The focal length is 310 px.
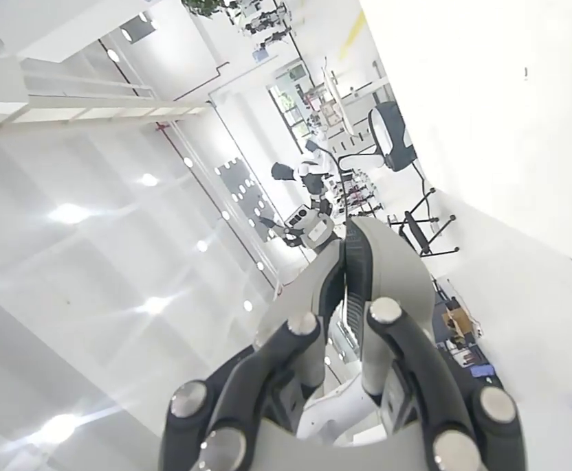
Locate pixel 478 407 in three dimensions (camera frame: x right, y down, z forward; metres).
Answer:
(0.043, 0.039, 0.061)

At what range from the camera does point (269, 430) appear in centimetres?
6.4

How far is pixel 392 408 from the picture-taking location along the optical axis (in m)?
0.077

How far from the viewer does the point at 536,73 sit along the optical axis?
23.0 cm

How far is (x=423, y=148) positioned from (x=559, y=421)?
54.1 cm

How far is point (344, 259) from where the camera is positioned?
114mm

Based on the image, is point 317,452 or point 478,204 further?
point 478,204

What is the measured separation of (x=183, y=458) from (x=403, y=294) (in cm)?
6.8

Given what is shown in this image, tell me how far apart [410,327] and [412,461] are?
0.031 m

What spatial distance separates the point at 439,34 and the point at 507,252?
2.255 metres

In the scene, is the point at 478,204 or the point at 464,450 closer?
the point at 464,450

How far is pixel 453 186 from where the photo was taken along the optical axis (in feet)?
1.807

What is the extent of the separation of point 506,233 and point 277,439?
247.0cm

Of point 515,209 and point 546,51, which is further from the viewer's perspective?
point 515,209

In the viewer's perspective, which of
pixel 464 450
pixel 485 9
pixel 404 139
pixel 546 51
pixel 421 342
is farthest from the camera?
pixel 404 139

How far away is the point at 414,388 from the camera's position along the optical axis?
66mm

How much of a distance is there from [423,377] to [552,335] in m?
2.661

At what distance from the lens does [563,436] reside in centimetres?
36.2

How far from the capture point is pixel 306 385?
88 millimetres

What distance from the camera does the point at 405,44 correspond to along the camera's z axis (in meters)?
0.479

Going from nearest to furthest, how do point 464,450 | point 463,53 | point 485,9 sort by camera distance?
point 464,450 → point 485,9 → point 463,53

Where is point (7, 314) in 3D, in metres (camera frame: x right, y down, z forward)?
(-3.425, 1.014, 4.638)

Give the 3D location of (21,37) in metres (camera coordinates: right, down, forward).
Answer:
(-3.221, -2.494, 4.588)
